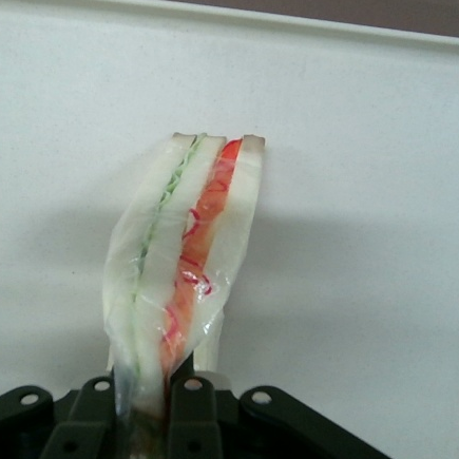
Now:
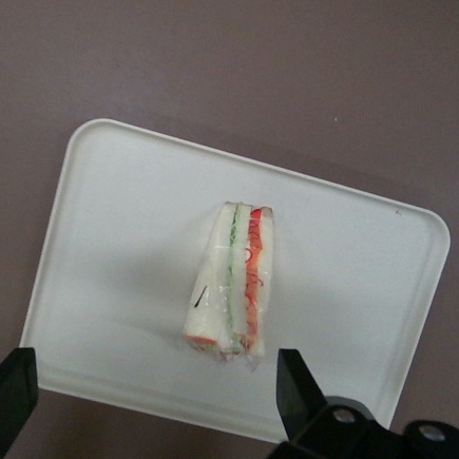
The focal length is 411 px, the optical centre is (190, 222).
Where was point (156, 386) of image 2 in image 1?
hidden
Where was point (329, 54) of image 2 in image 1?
out of view
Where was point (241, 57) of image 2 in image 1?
out of view
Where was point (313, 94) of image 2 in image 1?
out of view
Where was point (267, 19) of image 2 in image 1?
out of view
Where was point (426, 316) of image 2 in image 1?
out of view
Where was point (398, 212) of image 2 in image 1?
out of view
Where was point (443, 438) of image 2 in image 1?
on the gripper
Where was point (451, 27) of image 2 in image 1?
out of view
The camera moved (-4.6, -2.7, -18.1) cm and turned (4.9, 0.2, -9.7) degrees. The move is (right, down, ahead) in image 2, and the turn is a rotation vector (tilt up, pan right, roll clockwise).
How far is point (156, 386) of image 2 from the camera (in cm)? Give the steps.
Same point in image 1: hidden, so can't triangulate
Depth by eye: about 40.7 cm
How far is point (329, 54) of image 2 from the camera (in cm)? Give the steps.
Same point in image 1: out of view, so can't triangulate
Depth by eye: about 38.4 cm
